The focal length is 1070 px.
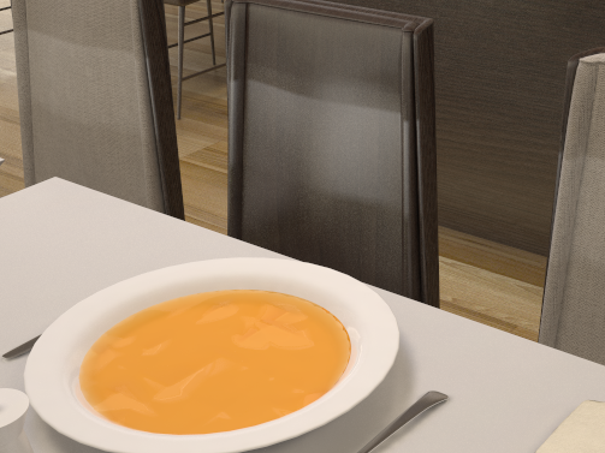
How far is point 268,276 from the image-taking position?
105 centimetres

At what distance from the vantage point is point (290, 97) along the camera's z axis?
62.9 inches

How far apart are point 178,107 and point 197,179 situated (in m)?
0.59

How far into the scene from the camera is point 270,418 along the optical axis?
2.81ft

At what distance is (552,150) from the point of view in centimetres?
259

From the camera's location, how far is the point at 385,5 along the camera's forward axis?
2778 mm

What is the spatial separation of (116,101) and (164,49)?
137 millimetres

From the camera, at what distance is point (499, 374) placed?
919 millimetres

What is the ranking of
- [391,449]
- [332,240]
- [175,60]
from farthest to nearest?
1. [175,60]
2. [332,240]
3. [391,449]

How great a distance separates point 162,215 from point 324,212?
39cm

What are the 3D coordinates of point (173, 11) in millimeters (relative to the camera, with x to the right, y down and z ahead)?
(-628, -1060, 5320)

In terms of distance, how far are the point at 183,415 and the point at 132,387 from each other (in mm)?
65

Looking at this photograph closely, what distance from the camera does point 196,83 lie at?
13.9 ft

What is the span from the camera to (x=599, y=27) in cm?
238

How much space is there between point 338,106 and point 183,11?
2.36 meters

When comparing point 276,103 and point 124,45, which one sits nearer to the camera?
point 276,103

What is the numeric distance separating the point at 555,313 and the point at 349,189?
0.36 m

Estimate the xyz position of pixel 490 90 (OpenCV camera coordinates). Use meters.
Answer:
(0.47, -0.34, 2.65)

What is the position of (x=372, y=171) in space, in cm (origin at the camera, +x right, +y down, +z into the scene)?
(10, -8, 154)

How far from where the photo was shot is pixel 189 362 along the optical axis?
94cm

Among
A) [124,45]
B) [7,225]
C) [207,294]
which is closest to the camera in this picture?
[207,294]

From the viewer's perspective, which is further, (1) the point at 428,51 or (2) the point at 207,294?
(1) the point at 428,51

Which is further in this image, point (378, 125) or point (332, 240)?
point (332, 240)
